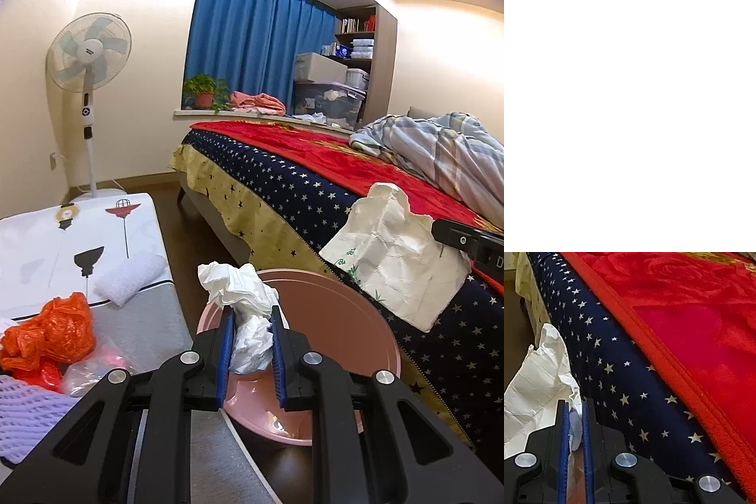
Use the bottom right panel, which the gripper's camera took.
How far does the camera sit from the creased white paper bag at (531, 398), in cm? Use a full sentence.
In this image, the depth of the creased white paper bag at (531, 398) is roughly 15.3cm.
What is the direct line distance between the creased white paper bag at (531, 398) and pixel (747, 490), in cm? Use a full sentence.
As the crow flies, the creased white paper bag at (531, 398) to pixel (747, 490) is 14.4cm.
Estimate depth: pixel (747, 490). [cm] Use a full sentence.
The distance from the camera to pixel (747, 490) is 14.4cm.
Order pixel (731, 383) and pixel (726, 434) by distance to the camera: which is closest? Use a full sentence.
Looking at pixel (731, 383) and pixel (726, 434), what sits nearer the lens is pixel (726, 434).
